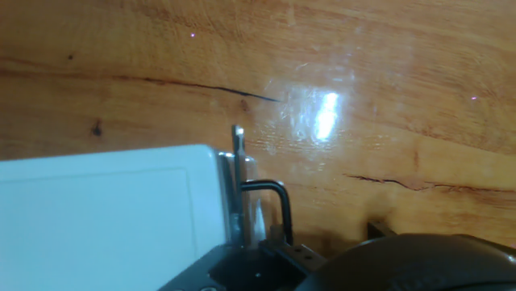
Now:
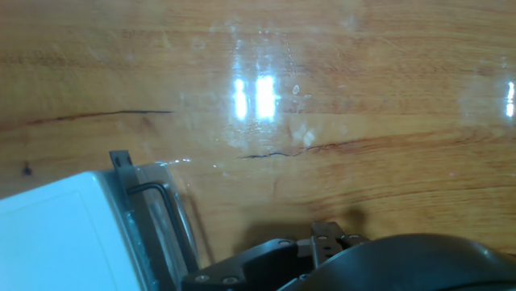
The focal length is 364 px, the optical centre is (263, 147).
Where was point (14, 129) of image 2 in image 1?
[95, 80]
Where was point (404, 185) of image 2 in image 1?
out of view
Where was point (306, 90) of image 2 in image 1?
[451, 110]
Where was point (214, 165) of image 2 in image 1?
[312, 177]
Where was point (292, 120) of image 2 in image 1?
[422, 145]
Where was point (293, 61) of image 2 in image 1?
[441, 71]
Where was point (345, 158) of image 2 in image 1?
[482, 208]
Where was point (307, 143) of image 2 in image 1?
[436, 178]
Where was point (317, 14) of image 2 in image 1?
[485, 21]
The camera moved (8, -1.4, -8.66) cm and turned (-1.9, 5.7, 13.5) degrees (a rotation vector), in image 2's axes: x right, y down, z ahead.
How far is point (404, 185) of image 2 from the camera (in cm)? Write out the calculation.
Same point in image 1: out of view, so can't triangulate
Depth by eye ~ 47.1 cm
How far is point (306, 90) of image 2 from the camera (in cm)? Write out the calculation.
Same point in image 1: (451, 110)
Lens distortion: small
Corrected for the turn = (451, 110) rotated by (1.9, -5.7, -13.5) degrees = (394, 63)
Parallax in x = 394 - 306 = 88 px
Pixels from centre = 394 - 263 = 131 px
Depth = (focal length * move right - pixels from centre * move ahead) / parallax = (364 * 8 - 131 * (-8.66)) / 88 = (2912 - (-1134.46)) / 88 = 4046.46 / 88 = 46.0 cm
